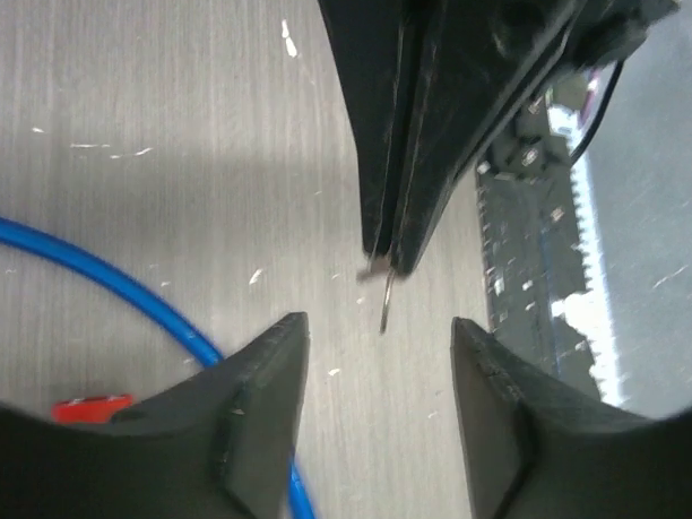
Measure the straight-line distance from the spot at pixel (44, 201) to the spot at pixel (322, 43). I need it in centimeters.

20.7 centimeters

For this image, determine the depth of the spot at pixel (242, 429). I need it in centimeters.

8.3 centimeters

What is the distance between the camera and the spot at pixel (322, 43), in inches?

13.9 inches

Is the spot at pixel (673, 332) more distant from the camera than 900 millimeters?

no

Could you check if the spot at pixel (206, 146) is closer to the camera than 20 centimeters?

no

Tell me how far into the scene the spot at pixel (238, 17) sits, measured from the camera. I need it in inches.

13.0 inches

